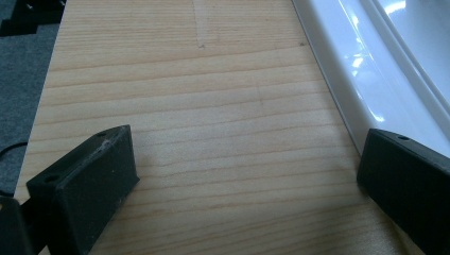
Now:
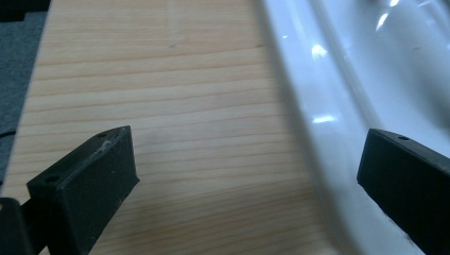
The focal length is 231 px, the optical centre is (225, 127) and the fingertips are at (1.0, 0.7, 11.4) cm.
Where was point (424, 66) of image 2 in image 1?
out of view
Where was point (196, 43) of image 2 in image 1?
[230, 42]
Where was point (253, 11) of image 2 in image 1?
[290, 6]
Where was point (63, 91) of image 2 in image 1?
[81, 99]
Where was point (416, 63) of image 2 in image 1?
out of view
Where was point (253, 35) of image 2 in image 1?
[294, 32]
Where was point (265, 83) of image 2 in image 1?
[314, 86]
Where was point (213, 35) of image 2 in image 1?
[248, 33]
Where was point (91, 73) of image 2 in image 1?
[112, 78]
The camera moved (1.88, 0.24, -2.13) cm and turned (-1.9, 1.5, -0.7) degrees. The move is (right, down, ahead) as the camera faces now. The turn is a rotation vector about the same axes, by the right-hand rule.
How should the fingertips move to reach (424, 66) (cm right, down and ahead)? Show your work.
In image 1: out of view, so can't triangulate
Depth ≈ 14.9 cm
Right of the camera ≈ 13.0 cm
Down from the camera ≈ -4.0 cm
Offset = (right, down, depth) - fingertips = (13.0, -4.0, 14.9) - (1.0, 0.7, 11.4) = (12.0, -4.7, 3.5) cm
Would closing now pinch that exact spot? no
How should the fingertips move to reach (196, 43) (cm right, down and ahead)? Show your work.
In image 1: (230, 42)
Lens distortion: small
With the camera's turn undone = (230, 42) rotated by (1.9, -1.5, 0.7) degrees = (225, 33)
Parallax in x = 225 - 196 = 29 px
Pixels from centre = 225 - 225 = 0 px
Depth = (focal length · move right - pixels from centre · move ahead) / parallax = (231 · 1.88 - 0 · (-2.13)) / 29 = (434.28 - 0) / 29 = 434.28 / 29 = 15.0 cm
Right of the camera = (x - centre x) · depth / focal length = (196 - 225) · 15.0 / 231 = -1.9 cm
Down from the camera = (y - centre y) · depth / focal length = (43 - 127) · 15.0 / 231 = -5.5 cm
Offset = (right, down, depth) - fingertips = (-1.9, -5.5, 15.0) - (1.0, 0.7, 11.4) = (-2.9, -6.2, 3.6) cm
Would closing now pinch that exact spot? no
